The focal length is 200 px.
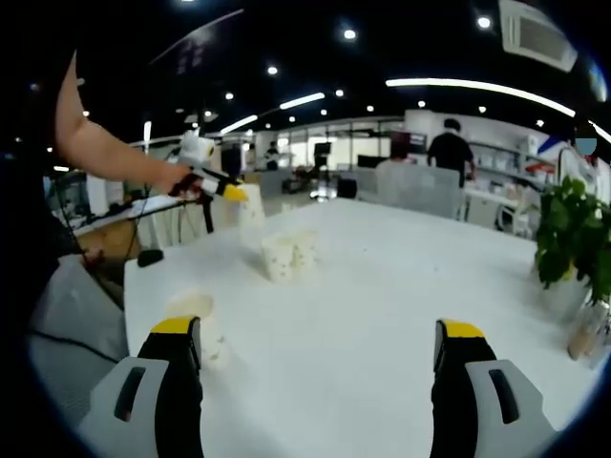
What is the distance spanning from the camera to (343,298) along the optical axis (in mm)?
360

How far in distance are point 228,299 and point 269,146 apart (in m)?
5.583

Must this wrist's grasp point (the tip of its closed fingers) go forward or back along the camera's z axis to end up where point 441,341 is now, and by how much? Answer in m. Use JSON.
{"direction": "back", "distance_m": 0.052}

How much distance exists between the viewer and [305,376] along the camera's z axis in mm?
206

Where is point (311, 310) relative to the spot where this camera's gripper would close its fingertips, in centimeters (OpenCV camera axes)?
(-1.7, 7.9, 20.1)

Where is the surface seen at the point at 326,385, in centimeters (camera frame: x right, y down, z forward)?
(1.4, 18.5, 19.1)

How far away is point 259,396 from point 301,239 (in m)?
0.308

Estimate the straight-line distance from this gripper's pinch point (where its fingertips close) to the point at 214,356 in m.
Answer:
0.189

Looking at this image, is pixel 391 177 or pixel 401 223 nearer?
pixel 401 223

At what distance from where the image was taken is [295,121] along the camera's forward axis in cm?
506.7

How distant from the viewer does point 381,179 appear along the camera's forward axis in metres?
1.138

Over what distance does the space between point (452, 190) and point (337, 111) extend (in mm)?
5141

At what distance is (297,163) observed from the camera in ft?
17.593

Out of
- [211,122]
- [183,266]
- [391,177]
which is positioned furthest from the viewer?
[211,122]

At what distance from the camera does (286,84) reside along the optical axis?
3.342 m

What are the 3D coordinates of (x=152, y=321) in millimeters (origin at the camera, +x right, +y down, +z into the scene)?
(-301, 165, 255)

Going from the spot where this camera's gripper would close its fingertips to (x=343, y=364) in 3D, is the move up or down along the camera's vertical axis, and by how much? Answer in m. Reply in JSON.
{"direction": "down", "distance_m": 0.118}

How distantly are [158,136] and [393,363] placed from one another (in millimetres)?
6912

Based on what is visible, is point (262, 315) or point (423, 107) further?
point (423, 107)

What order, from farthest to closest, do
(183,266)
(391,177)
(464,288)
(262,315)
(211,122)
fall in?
(211,122) > (391,177) > (183,266) > (464,288) > (262,315)

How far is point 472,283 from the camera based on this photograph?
358 mm

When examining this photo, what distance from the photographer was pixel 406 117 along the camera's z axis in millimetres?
4150

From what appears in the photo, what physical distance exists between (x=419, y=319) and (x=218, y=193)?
0.441m

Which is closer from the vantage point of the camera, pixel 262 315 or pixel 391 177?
pixel 262 315

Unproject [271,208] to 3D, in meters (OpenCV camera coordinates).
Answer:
(-0.908, -0.491, 4.125)

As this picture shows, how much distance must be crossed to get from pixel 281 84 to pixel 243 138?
2195 mm

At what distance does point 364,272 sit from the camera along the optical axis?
1.459 ft
